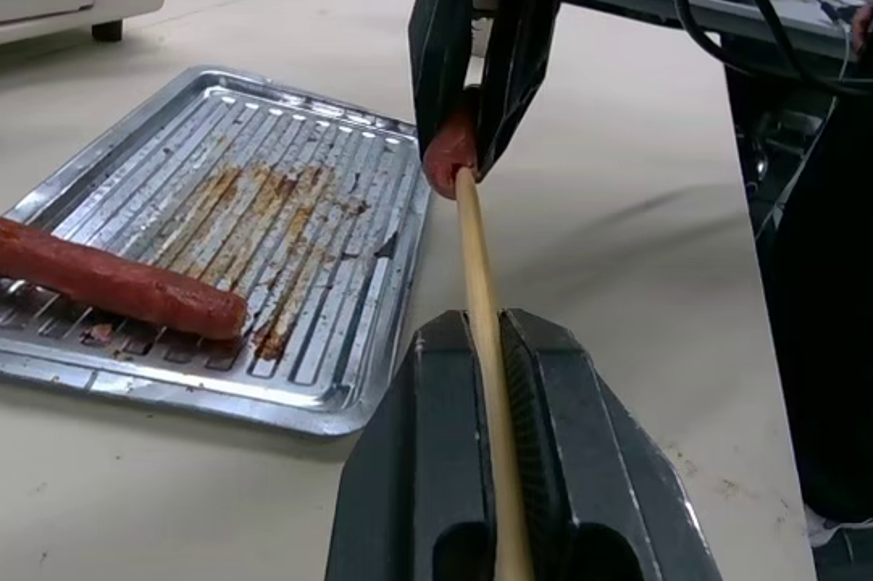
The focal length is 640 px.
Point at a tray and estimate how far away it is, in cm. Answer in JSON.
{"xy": [265, 189], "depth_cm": 27.5}
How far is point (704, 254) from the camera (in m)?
0.31
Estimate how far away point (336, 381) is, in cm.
19.5
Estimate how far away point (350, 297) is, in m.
0.23
